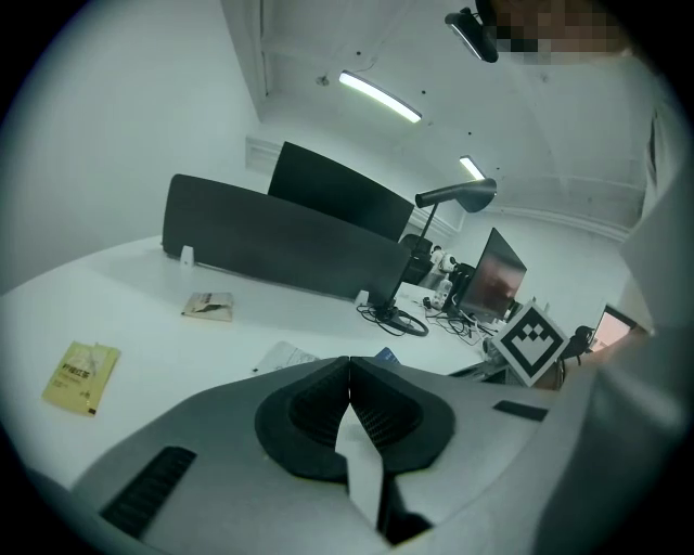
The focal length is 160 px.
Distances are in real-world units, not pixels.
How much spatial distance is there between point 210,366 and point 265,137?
368.6 centimetres

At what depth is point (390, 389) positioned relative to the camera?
0.068 metres

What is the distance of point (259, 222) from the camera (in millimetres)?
407

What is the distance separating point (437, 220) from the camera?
3.509m

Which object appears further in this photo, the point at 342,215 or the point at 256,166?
the point at 256,166

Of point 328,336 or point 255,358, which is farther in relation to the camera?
point 328,336

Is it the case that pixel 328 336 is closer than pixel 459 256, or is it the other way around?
pixel 328 336

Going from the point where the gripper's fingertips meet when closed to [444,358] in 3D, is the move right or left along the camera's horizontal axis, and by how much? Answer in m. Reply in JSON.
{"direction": "right", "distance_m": 0.271}

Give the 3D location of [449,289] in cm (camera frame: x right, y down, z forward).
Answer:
(56.7, 7.7, 83.1)

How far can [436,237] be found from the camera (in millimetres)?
3942

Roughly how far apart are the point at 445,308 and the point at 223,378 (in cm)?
93.0

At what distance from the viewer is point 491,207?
2969 mm

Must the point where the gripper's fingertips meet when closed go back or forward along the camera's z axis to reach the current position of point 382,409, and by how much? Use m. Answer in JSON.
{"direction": "back", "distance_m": 0.039}

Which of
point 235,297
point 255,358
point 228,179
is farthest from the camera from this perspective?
point 228,179

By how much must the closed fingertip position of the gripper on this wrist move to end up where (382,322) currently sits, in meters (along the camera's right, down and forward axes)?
(0.100, 0.095, 0.395)

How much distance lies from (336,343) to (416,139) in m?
3.894

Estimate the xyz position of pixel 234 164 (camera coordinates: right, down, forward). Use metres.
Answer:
(-1.826, -1.806, 2.004)

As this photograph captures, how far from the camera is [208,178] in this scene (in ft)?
4.858

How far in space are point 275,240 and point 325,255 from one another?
15.3cm

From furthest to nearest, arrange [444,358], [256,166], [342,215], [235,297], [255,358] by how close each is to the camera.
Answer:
[256,166] > [342,215] > [444,358] > [235,297] > [255,358]

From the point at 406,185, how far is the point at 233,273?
3.764 metres

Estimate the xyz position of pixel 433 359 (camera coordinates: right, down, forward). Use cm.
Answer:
(23.1, 22.8, 38.9)

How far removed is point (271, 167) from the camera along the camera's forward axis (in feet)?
8.918

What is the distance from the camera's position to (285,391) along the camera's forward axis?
0.201ft

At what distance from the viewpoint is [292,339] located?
0.971ft

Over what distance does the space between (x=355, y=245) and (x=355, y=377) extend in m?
0.442

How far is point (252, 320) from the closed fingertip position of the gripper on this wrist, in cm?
28.2
